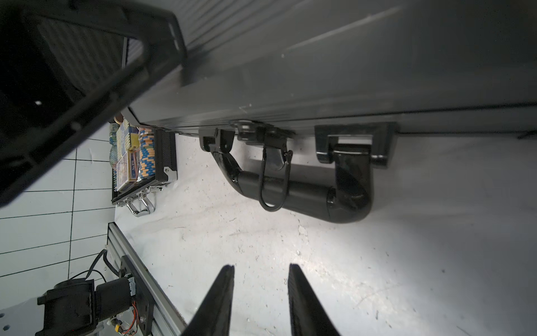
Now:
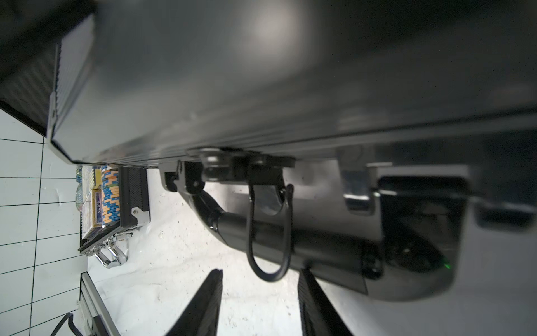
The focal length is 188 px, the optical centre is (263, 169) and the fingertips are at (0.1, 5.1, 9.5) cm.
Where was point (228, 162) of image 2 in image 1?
[254, 130]
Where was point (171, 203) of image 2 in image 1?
[197, 165]
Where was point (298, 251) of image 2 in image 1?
[291, 194]
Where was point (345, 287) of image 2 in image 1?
[317, 217]
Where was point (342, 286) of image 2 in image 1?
[315, 216]
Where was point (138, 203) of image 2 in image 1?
[169, 163]
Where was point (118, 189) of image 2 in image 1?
[153, 150]
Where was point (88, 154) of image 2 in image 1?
[155, 119]
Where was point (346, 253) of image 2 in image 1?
[319, 192]
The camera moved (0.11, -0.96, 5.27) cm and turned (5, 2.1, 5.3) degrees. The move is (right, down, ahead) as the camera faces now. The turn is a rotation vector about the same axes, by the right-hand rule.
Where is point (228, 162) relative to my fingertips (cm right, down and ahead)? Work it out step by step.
In image 1: (254, 130)
Lens distortion: small
Without the rotation = (254, 130) rotated by (-5, -2.1, -5.3) degrees = (244, 148)
Parallax in x = 244 − 228 = 16 px
Pixels from centre = 244 − 263 = -19 px
Depth = (focal length × move right − pixels from centre × move ahead) ÷ parallax = (188 × 0.11 − (-19) × 5.27) ÷ 16 = (20.68 − (-100.13)) ÷ 16 = 120.81 ÷ 16 = 7.6 cm
Right of the camera = (x − centre x) × depth ÷ focal length = (228 − 263) × 7.6 ÷ 188 = -1.4 cm
Down from the camera = (y − centre y) × depth ÷ focal length = (162 − 169) × 7.6 ÷ 188 = -0.3 cm
Offset = (right, down, depth) − fingertips = (-1.4, -0.3, 7.6) − (0.1, 5.1, 9.5) = (-1.5, -5.4, -1.9) cm
Between the fingers? no
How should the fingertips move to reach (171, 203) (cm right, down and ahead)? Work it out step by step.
In image 1: (197, 165)
Lens distortion: small
Without the rotation = (197, 165) rotated by (-5, -2.1, -5.3) degrees = (190, 188)
Parallax in x = 190 − 171 = 19 px
Pixels from centre = 190 − 263 = -73 px
Depth = (focal length × move right − pixels from centre × move ahead) ÷ parallax = (188 × 0.11 − (-73) × 5.27) ÷ 19 = (20.68 − (-384.71)) ÷ 19 = 405.39 ÷ 19 = 21.3 cm
Right of the camera ≈ -10.4 cm
Down from the camera ≈ 3.5 cm
Offset = (right, down, depth) − fingertips = (-10.4, 3.5, 21.3) − (0.1, 5.1, 9.5) = (-10.5, -1.6, 11.8) cm
Between the fingers? no
